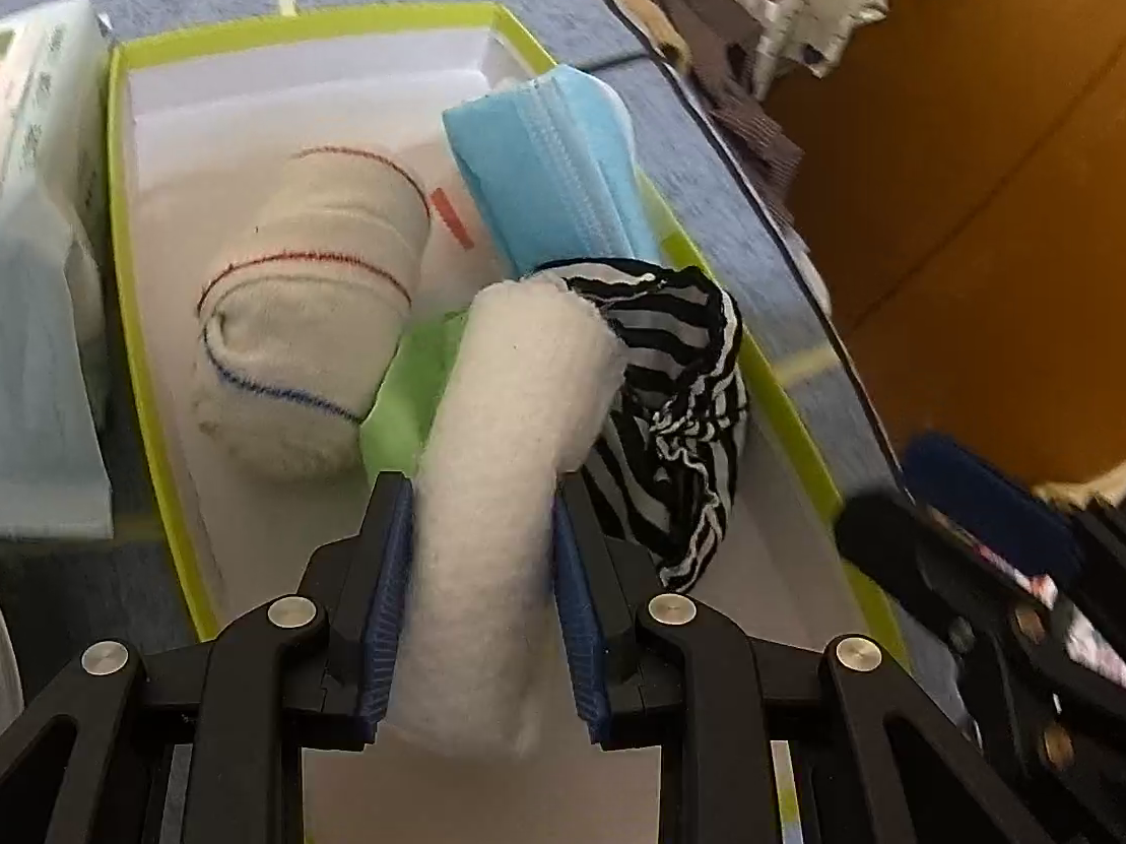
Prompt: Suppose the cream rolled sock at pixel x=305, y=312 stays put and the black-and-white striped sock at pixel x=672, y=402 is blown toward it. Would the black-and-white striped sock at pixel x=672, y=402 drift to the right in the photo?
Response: no

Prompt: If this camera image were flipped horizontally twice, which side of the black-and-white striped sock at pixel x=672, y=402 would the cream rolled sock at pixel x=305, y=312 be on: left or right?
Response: left

